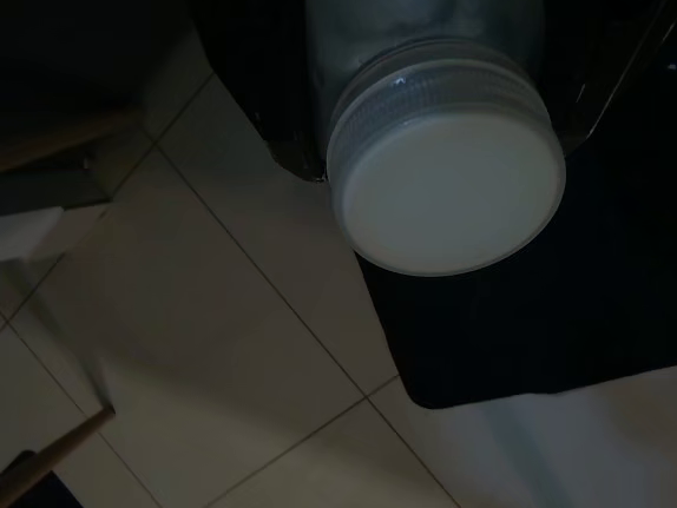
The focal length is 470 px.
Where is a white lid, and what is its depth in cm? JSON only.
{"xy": [446, 171], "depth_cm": 6.2}
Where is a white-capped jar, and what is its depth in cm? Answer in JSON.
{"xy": [439, 143], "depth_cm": 5.9}
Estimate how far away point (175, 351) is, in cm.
88.4
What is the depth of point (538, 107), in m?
0.06
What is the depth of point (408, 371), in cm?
78.1
